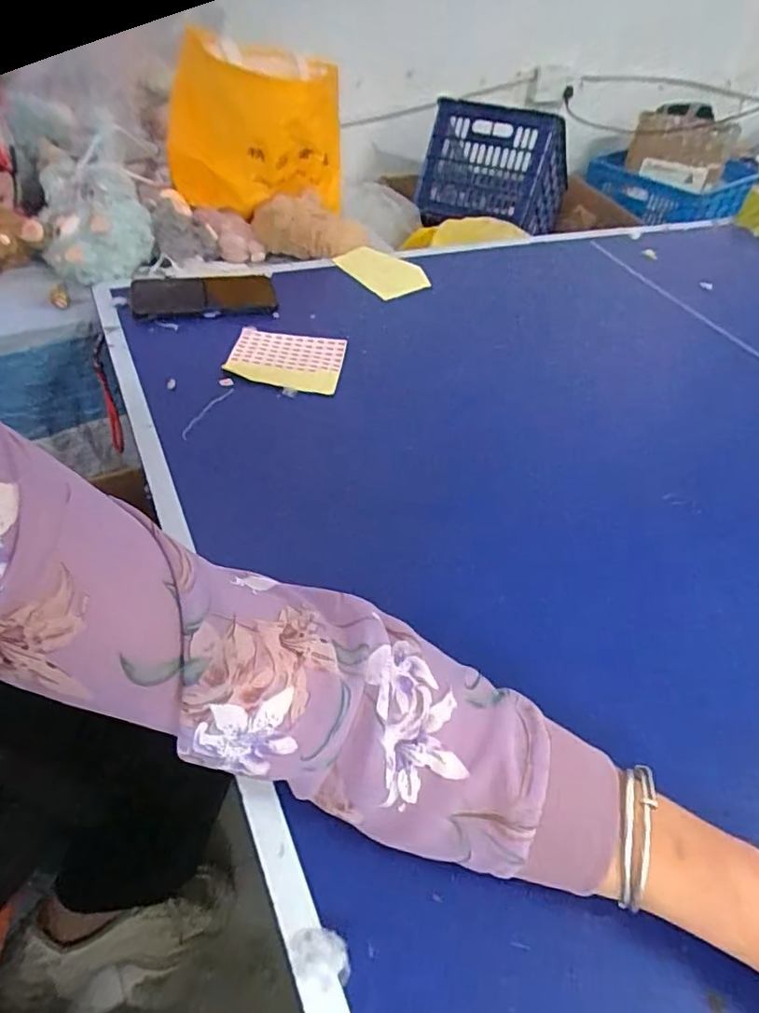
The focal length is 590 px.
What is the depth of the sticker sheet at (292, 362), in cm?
63.0
